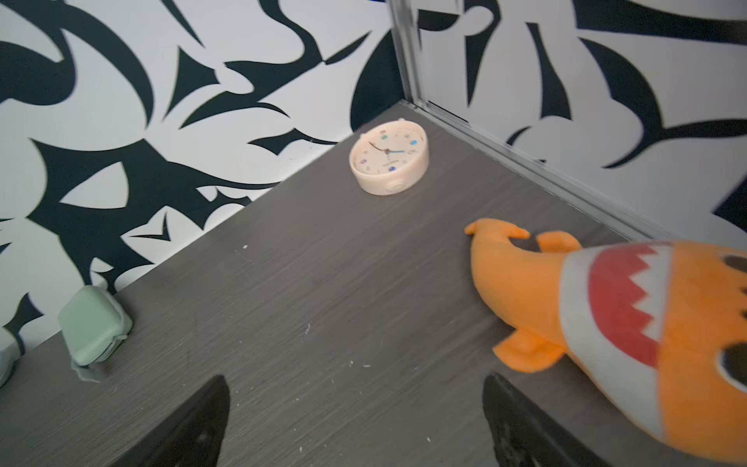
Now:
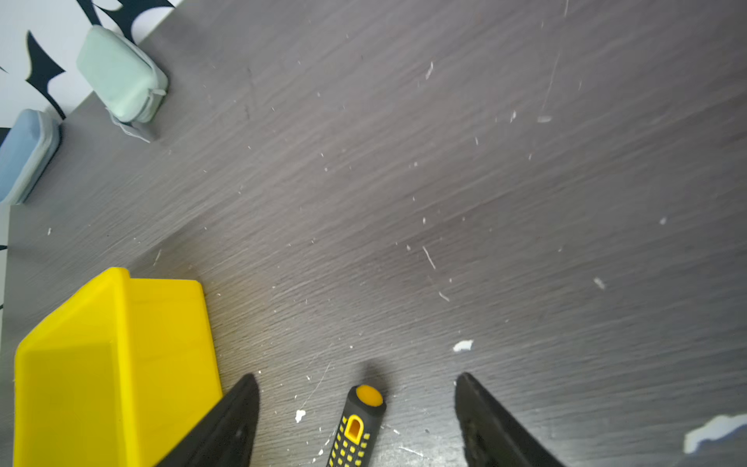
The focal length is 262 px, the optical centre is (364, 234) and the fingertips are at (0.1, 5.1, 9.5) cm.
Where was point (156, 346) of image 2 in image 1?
out of view
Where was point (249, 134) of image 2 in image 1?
[186, 373]
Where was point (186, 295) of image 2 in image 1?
out of view
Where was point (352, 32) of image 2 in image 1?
[266, 299]
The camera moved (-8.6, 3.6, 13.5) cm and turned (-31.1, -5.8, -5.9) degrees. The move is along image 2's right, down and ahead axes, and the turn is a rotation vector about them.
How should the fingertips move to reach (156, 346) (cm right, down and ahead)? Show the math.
Same point in image 1: out of view, so can't triangulate
Depth by eye ≈ 20.3 cm
Right of the camera ≈ -16.2 cm
Down from the camera ≈ 8.1 cm
From the fingertips = (right, down, depth) − fingertips = (-16.2, 8.1, 20.3) − (0.1, 5.1, 9.5) = (-16.3, 3.0, 10.8) cm
Would closing now pinch that exact spot? no
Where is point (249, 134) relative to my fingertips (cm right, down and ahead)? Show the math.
Same point in image 1: (186, 373)
Lens distortion: small, but non-square pixels can throw off triangulation
Depth by eye ≈ 26.9 cm
Right of the camera ≈ -11.8 cm
Down from the camera ≈ -9.6 cm
From the fingertips = (right, down, depth) − fingertips = (-11.8, -9.6, 26.9) − (0.1, 5.1, 9.5) = (-11.9, -14.7, 17.4) cm
Would closing now pinch that exact spot? no
